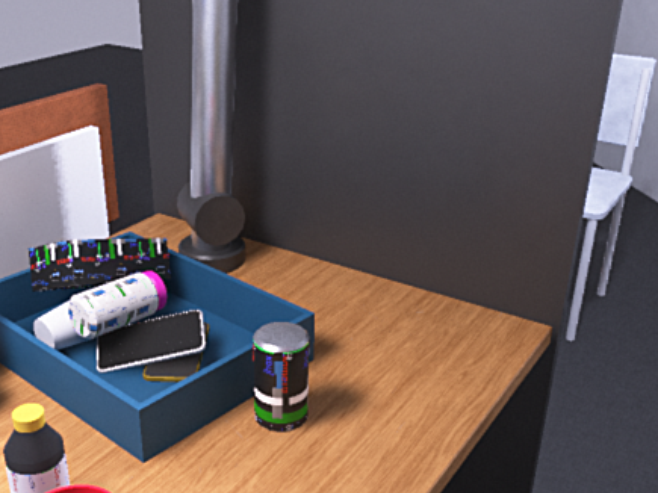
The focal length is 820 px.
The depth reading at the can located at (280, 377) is 95.3 cm.
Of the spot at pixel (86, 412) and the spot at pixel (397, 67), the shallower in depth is the spot at pixel (86, 412).
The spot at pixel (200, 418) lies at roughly 98.6 cm from the camera.
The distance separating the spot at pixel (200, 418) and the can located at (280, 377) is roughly 11.9 cm.
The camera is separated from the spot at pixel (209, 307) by 124.7 cm.
